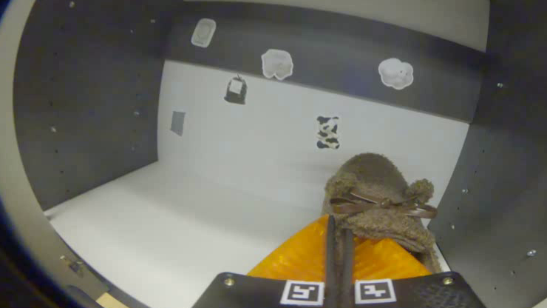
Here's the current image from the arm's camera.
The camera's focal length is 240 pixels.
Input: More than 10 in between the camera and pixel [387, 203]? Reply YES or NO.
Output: NO.
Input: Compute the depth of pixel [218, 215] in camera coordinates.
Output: 13.0 in.
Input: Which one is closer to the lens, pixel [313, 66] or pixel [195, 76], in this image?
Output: Pixel [313, 66].
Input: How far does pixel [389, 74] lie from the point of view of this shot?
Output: 10.2 in.
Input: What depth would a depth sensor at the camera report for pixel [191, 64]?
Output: 13.4 in.
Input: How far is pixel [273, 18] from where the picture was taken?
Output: 11.0 in.
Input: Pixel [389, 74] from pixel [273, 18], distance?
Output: 7.3 in.
